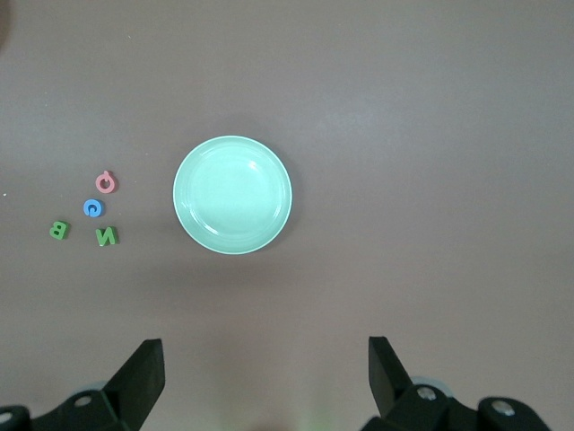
* **the mint green plate est. width (centimetres):** 19.8
